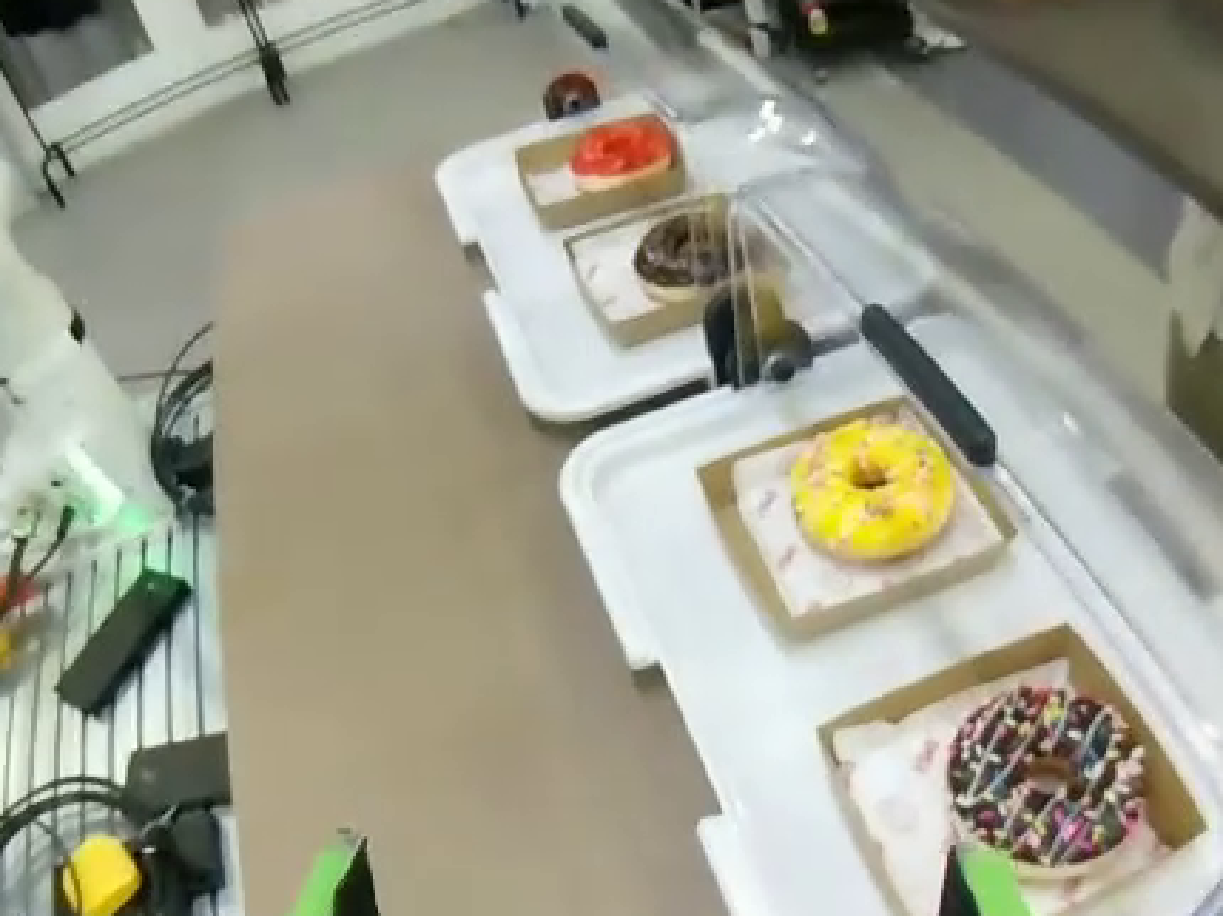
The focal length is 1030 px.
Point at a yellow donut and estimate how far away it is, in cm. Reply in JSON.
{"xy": [871, 487], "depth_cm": 57.8}
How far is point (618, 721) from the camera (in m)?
0.547
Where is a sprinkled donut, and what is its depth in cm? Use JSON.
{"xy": [1048, 766], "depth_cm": 43.2}
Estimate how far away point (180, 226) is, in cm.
327.6
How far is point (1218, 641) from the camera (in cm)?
30.2
